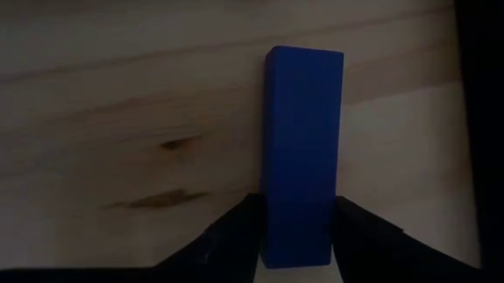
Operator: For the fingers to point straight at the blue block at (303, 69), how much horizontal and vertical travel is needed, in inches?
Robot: 0.0 inches to the right, then 2.0 inches up.
